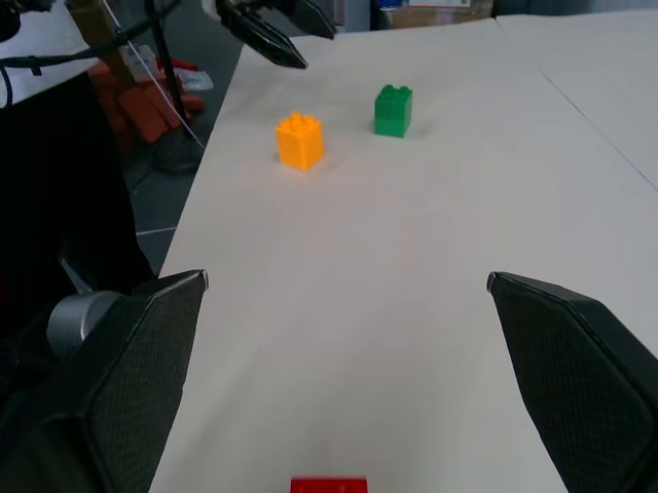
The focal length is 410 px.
please estimate depth for the spot at pixel (247, 378)
Answer in inches. Around 8.8 inches.
Given 6 inches, is the spot at pixel (144, 361) nearer the camera than that? True or false? true
Camera-to-spot at pixel (77, 317) range (inches)? Maybe 14.2 inches.
When you look at this picture and think about how far things are from the camera, which would you say is nearer, the spot at pixel (575, 302) or the spot at pixel (634, 176)? The spot at pixel (575, 302), I think.
